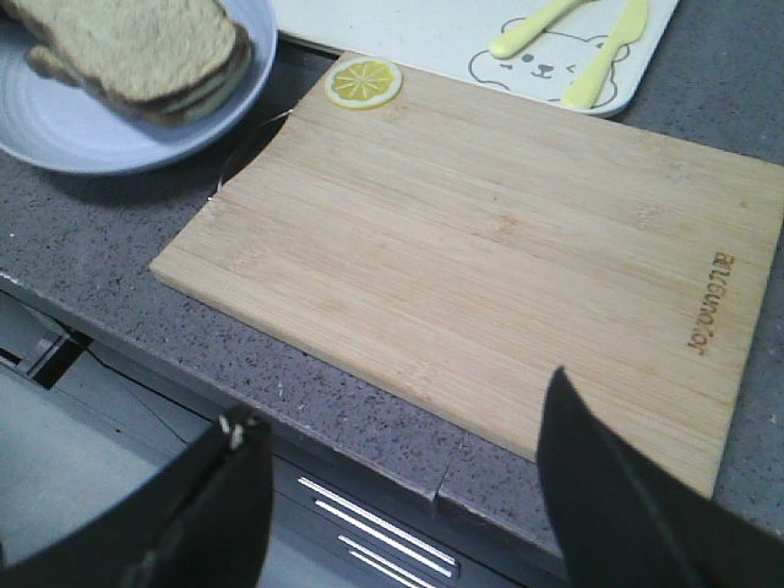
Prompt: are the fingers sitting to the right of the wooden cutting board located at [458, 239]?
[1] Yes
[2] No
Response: 2

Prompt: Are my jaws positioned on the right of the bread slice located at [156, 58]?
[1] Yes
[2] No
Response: 1

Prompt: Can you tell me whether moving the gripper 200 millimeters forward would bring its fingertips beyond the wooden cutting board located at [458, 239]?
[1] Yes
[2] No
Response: 2

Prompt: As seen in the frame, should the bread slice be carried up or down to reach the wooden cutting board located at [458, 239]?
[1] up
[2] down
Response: 2

